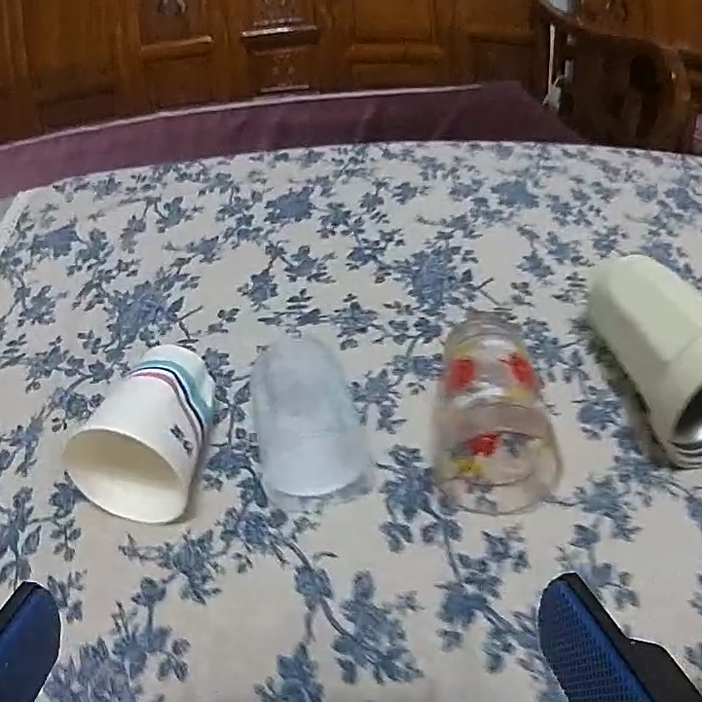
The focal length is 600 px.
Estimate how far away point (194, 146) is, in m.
0.971
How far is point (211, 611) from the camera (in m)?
0.283
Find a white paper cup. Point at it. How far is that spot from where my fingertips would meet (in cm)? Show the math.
Where the fingertips would meet: at (299, 571), depth ~ 13.1 cm
White paper cup: at (131, 459), depth ~ 29.9 cm
Ahead = object depth - fingertip depth = 29.9 - 13.1 = 16.8 cm
Right of the fingertips ~ -8.7 cm
Down from the fingertips ~ -1.2 cm
Total distance = sqrt(ahead**2 + right**2 + down**2) = sqrt(16.8**2 + (-8.7)**2 + (-1.2)**2) = 19.0 cm
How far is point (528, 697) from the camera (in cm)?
24.0
